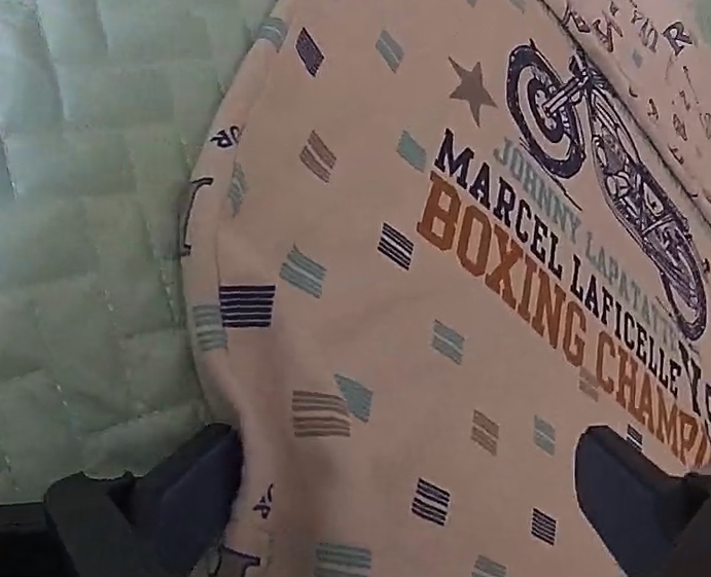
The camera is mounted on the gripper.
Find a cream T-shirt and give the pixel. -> (422, 215)
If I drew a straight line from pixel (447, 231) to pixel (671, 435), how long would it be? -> 156 mm
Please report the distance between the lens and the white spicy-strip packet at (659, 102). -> Not visible
